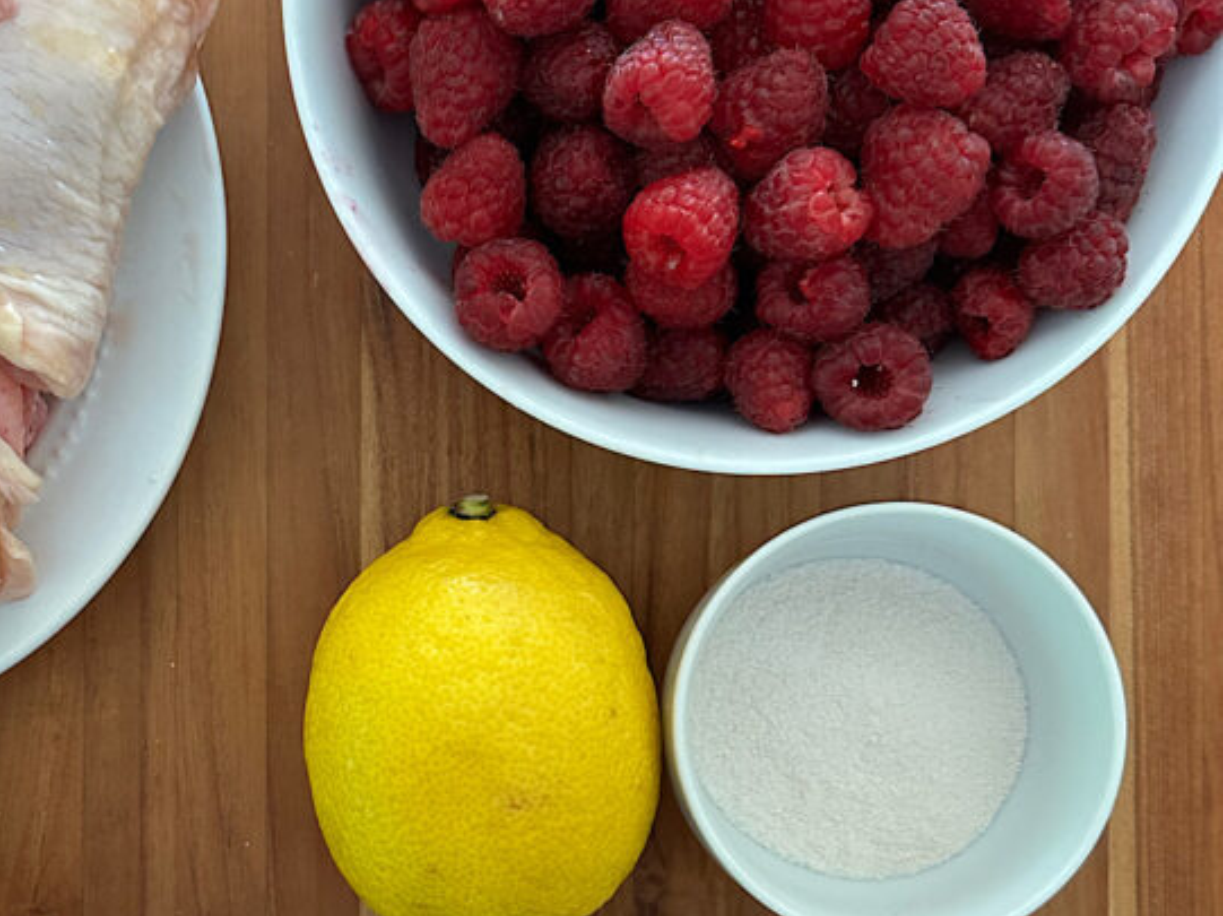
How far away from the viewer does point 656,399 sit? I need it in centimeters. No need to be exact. around 47 cm
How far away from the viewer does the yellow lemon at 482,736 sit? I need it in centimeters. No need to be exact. around 46 cm
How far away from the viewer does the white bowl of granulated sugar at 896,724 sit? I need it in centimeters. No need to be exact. around 50 cm
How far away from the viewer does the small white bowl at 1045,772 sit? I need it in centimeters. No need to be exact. around 50 cm
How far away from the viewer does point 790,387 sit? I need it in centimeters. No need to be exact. around 45 cm
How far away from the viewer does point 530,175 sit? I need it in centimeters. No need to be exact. around 46 cm
